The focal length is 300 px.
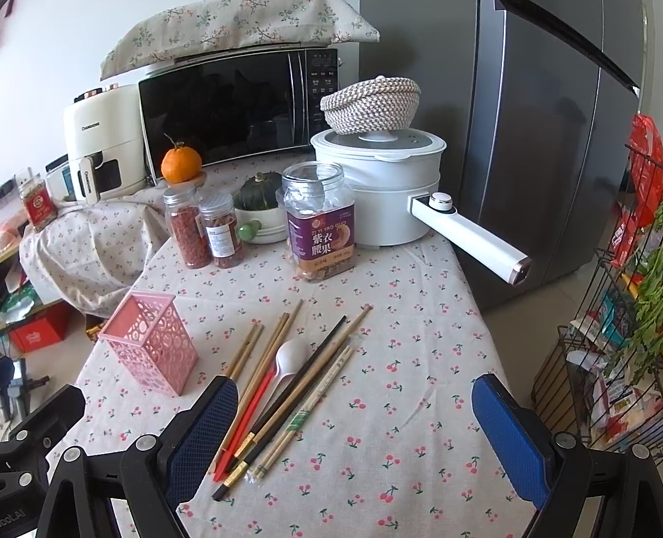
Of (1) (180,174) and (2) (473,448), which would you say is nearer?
(2) (473,448)

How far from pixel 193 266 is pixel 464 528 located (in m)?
0.55

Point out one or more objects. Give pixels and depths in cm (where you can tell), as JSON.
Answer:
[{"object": "long handle", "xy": [472, 237], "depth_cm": 36.9}, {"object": "wire vegetable rack", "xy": [660, 317]}]

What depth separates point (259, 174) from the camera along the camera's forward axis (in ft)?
1.75

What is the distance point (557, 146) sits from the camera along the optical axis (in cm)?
52.1

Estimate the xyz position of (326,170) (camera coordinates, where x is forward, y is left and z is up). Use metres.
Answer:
(0.423, 0.008, 0.143)

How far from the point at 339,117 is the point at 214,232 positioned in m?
0.28

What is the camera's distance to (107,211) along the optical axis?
59.5 centimetres

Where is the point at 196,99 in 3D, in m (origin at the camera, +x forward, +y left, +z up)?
(0.535, 0.293, 0.366)

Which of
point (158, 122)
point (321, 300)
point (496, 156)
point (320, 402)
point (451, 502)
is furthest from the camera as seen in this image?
point (158, 122)

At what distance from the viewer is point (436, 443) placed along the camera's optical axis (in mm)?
249

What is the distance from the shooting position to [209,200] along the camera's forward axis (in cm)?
46.2

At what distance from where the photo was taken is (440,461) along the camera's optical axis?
23.3 centimetres

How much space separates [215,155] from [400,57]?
521 millimetres

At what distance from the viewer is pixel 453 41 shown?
456 mm

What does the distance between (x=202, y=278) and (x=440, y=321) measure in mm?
388

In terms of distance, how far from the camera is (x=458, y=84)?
494 mm
